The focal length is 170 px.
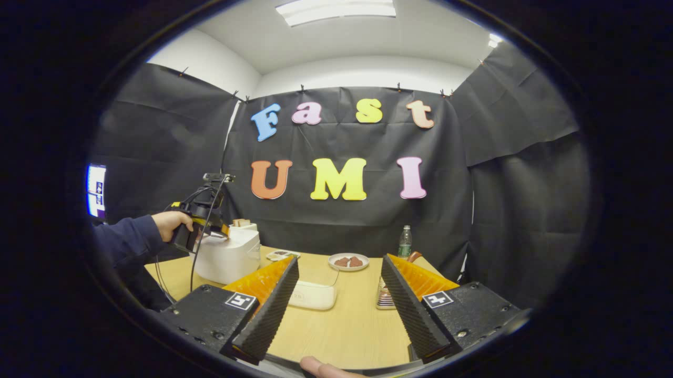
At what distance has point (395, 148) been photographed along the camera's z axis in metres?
1.041

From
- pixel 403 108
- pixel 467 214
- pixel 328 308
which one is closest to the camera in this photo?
pixel 328 308

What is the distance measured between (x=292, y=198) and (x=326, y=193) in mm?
229

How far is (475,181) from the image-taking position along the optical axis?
0.821 metres

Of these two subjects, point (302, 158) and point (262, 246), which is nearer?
point (262, 246)

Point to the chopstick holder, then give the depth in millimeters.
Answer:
(385, 296), 343 millimeters

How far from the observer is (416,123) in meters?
1.034

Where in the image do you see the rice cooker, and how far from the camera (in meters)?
[226,258], 0.387 meters

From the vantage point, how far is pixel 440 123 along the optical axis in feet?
3.224

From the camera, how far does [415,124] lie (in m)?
1.036

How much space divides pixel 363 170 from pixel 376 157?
13.3 centimetres

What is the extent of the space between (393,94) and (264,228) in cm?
152.5

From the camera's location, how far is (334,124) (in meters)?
1.127

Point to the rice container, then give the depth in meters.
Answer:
(310, 295), 0.365 meters

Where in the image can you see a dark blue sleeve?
(124, 242)

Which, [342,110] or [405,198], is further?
[342,110]

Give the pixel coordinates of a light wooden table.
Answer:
(336, 326)

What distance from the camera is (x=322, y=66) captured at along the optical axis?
55.33 inches

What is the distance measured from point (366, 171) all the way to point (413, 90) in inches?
37.75

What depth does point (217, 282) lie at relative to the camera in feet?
1.196

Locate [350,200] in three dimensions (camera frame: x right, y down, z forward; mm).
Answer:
(79, 58, 1035)

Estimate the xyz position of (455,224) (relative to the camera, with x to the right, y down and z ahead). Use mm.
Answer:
(756, 241, 878)
